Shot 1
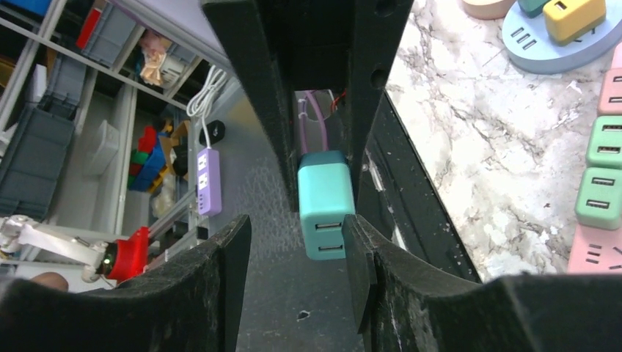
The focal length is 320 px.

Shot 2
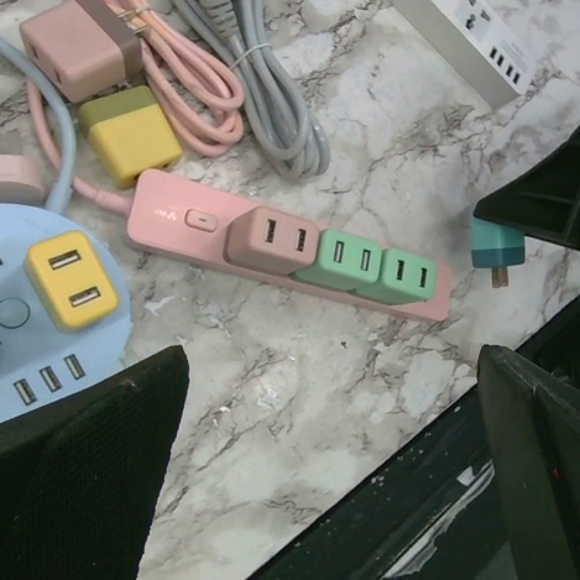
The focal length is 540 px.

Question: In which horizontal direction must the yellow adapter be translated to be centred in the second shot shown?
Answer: Right

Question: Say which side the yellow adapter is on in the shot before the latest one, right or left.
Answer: Right

